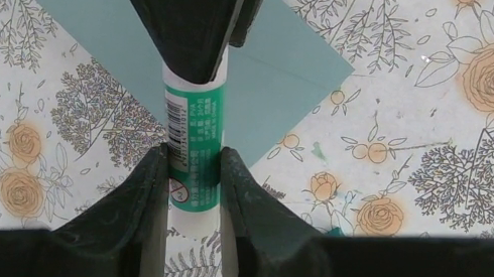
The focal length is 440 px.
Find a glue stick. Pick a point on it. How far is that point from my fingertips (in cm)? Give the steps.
Where the fingertips would meet: pixel (194, 158), depth ≈ 14.9 cm
Glue stick: pixel (194, 99), depth ≈ 12.3 cm
Forward = object depth - fingertip depth = 12.3 - 14.9 = -2.6 cm
Right of the fingertips ≈ 0.0 cm
Down from the fingertips ≈ -2.0 cm
Total distance = √(forward² + right² + down²) = √((-2.6)² + 0.0² + (-2.0)²) = 3.3 cm
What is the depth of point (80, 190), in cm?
31.4
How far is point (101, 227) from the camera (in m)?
0.079
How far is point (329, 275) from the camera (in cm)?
3.1
